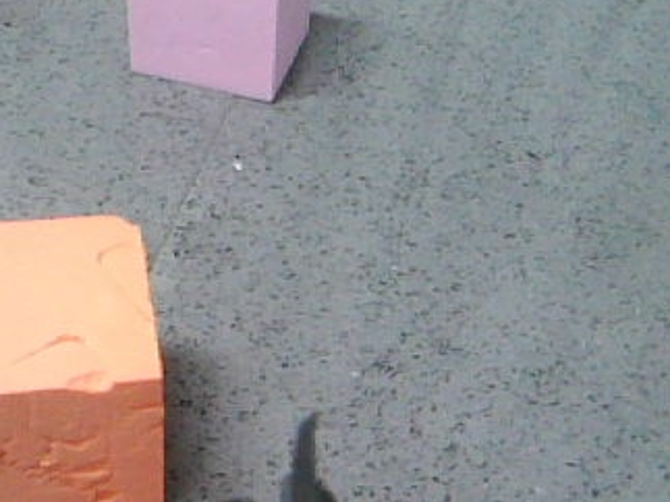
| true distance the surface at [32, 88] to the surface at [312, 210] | 0.133 metres |
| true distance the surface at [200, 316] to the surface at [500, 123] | 0.168 metres |
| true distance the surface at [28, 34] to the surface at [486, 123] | 0.201 metres |
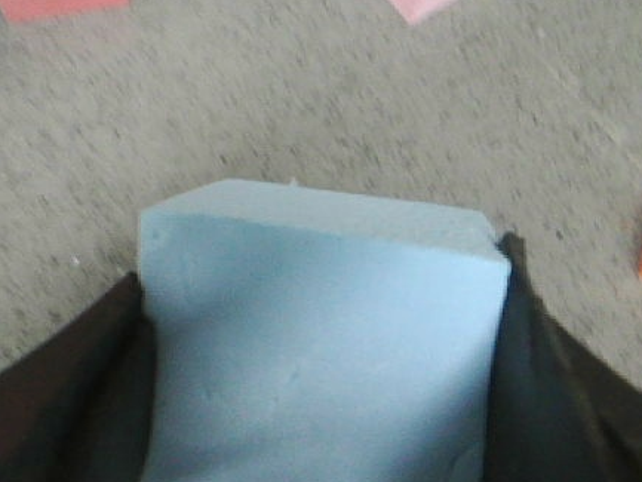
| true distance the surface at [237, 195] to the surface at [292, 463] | 0.046 metres |
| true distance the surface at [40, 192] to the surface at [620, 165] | 0.293 metres |
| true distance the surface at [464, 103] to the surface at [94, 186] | 0.194 metres |
